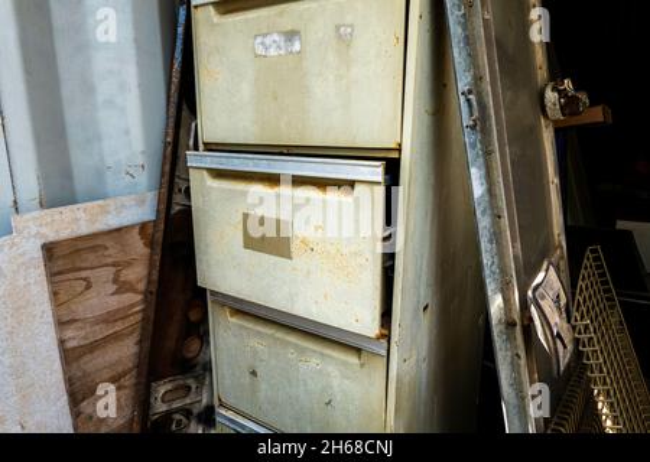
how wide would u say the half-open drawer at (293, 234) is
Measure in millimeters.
437 mm
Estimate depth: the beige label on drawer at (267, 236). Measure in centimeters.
130.3 cm
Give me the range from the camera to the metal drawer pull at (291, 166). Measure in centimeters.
122.3 cm
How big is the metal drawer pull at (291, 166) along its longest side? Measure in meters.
0.378 m
